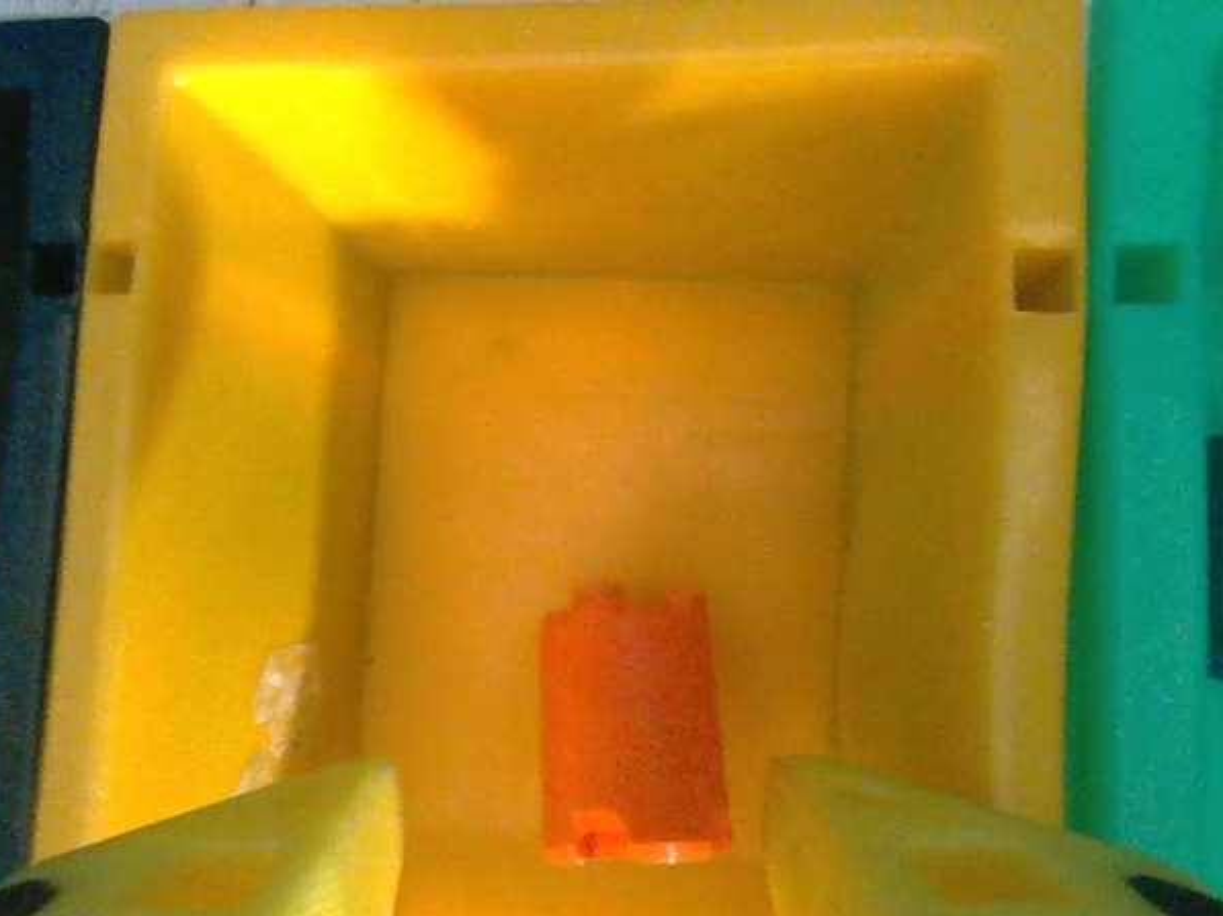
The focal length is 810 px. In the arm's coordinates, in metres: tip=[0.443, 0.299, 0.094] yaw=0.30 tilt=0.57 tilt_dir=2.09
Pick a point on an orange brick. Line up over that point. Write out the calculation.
Orange brick: at (629, 728)
Where the gripper would land: (620, 723)
Error right in the picture ≈ 0.001 m
Error up in the picture ≈ -0.001 m
Picture right, in the arm's axes = (cos(yaw), sin(yaw)) = (cos(0.30), sin(0.30)) = (0.955, 0.296)
Picture up, in the arm's axes = (-sin(yaw), cos(yaw)) = (-0.296, 0.955)
Move = error right × picture right + error up × picture up = 0.001 × (0.955, 0.296) + (-0.001) × (-0.296, 0.955) = (0.001, -0.001) m
Goal = tip + move = (0.443, 0.299) + (0.001, -0.001) = (0.444, 0.298) m
Distance to move = √(0.001² + (-0.001)²) = 0.001 m
Lined up before moving (within 0.02 m)? 0.001 < 0.02, so yes
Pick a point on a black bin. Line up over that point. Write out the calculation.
Black bin: at (35, 533)
Where the gripper would land: (620, 723)
Error right in the picture ≈ -0.071 m
Error up in the picture ≈ 0.031 m
Picture right, in the arm's axes = (cos(yaw), sin(yaw)) = (cos(0.30), sin(0.30)) = (0.955, 0.296)
Picture up, in the arm's axes = (-sin(yaw), cos(yaw)) = (-0.296, 0.955)
Move = error right × picture right + error up × picture up = -0.071 × (0.955, 0.296) + 0.031 × (-0.296, 0.955) = (-0.077, 0.009) m
Goal = tip + move = (0.443, 0.299) + (-0.077, 0.009) = (0.366, 0.308) m
Distance to move = √((-0.077)² + 0.009²) = 0.078 m
Lined up before moving (within 0.02 m)? 0.078 ≥ 0.02, so no
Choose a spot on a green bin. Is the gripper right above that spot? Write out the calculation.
Green bin: at (1142, 513)
Where the gripper would land: (620, 723)
Error right in the picture ≈ 0.060 m
Error up in the picture ≈ 0.032 m
Picture right, in the arm's axes = (cos(yaw), sin(yaw)) = (cos(0.30), sin(0.30)) = (0.955, 0.296)
Picture up, in the arm's axes = (-sin(yaw), cos(yaw)) = (-0.296, 0.955)
Move = error right × picture right + error up × picture up = 0.060 × (0.955, 0.296) + 0.032 × (-0.296, 0.955) = (0.048, 0.048) m
Goal = tip + move = (0.443, 0.299) + (0.048, 0.048) = (0.491, 0.347) m
Distance to move = √(0.048² + 0.048²) = 0.068 m
Lined up (within 0.02 m)? 0.068 ≥ 0.02, so no
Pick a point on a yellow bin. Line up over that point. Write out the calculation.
Yellow bin: at (609, 185)
Where the gripper would land: (620, 723)
Error right in the picture ≈ 0.002 m
Error up in the picture ≈ 0.086 m
Picture right, in the arm's axes = (cos(yaw), sin(yaw)) = (cos(0.30), sin(0.30)) = (0.955, 0.296)
Picture up, in the arm's axes = (-sin(yaw), cos(yaw)) = (-0.296, 0.955)
Move = error right × picture right + error up × picture up = 0.002 × (0.955, 0.296) + 0.086 × (-0.296, 0.955) = (-0.024, 0.083) m
Goal = tip + move = (0.443, 0.299) + (-0.024, 0.083) = (0.419, 0.382) m
Distance to move = √((-0.024)² + 0.083²) = 0.086 m
Lined up before moving (within 0.02 m)? 0.086 ≥ 0.02, so no
